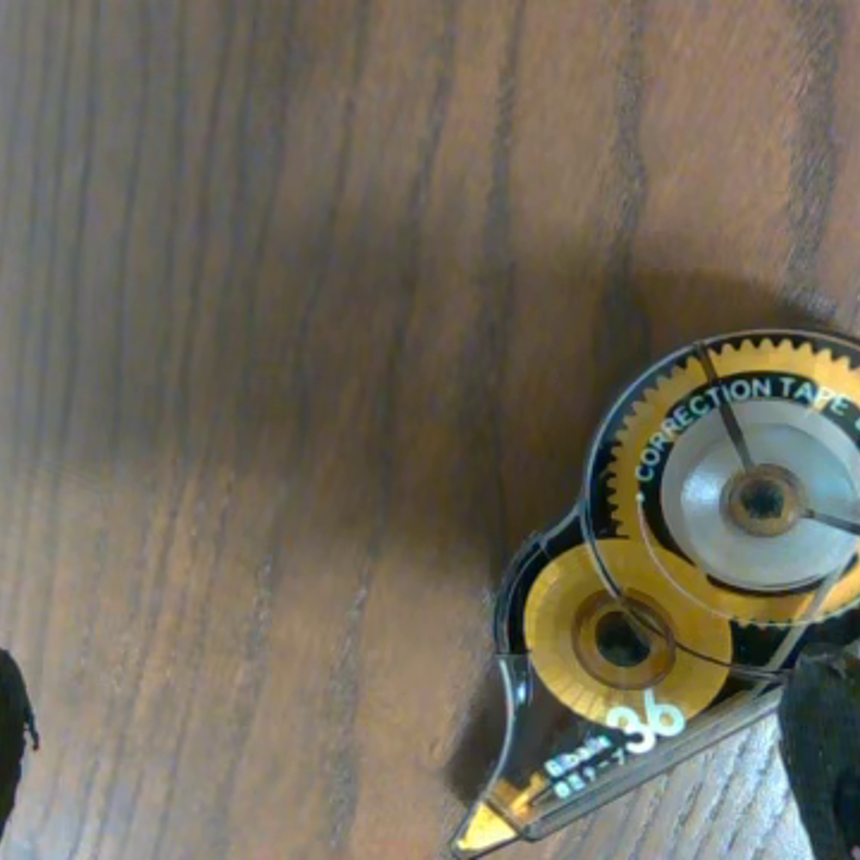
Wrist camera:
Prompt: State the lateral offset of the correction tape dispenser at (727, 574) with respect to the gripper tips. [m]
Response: Probably 0.044 metres to the right.

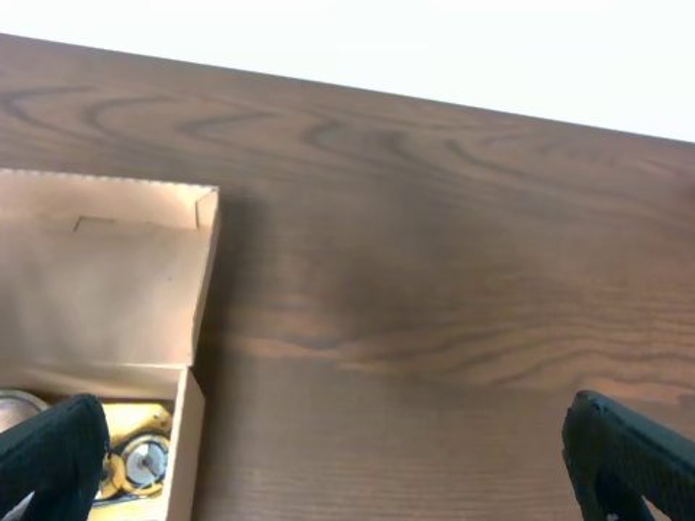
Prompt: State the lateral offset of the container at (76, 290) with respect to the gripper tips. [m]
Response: Probably 0.183 metres to the left.

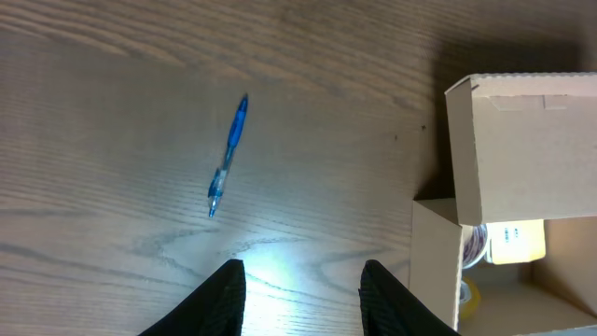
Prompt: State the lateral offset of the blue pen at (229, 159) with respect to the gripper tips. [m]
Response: Probably 0.081 metres to the left.

